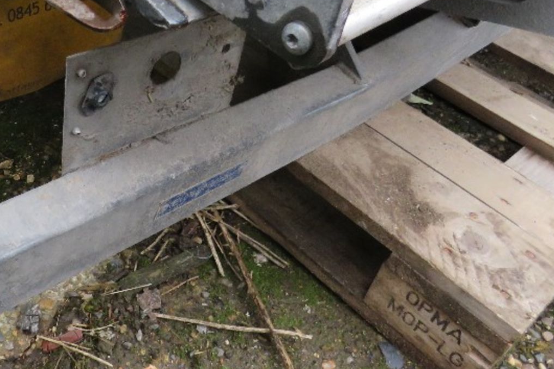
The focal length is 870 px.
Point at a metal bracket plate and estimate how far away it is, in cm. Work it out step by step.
Position in the image: (148, 87)
Edge pixels: (63, 131), (243, 37)
Apparent span = √((243 − 63)² + (131 − 37)²) = 203 px
Actual span ≈ 20.4 cm
Depth = focal length × actual span / apparent span = 870 × 20.4 / 203 = 87.4 cm
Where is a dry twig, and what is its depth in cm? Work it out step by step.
Position in the image: (233, 325)
Edge pixels: (152, 315), (311, 336)
Apparent span = √((311 − 152)² + (336 − 315)²) = 160 px
Actual span ≈ 22.0 cm
Depth = focal length × actual span / apparent span = 870 × 22.0 / 160 = 119.6 cm
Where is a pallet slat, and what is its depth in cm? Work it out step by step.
Position in the image: (438, 229)
Edge pixels: (319, 148), (547, 302)
Apparent span = √((547 − 319)² + (302 − 148)²) = 275 px
Actual span ≈ 36.3 cm
Depth = focal length × actual span / apparent span = 870 × 36.3 / 275 = 114.8 cm
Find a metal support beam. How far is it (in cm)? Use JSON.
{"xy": [182, 170], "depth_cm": 86.2}
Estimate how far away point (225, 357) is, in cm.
116.0
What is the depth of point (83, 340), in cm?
113.9
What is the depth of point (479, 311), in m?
1.076
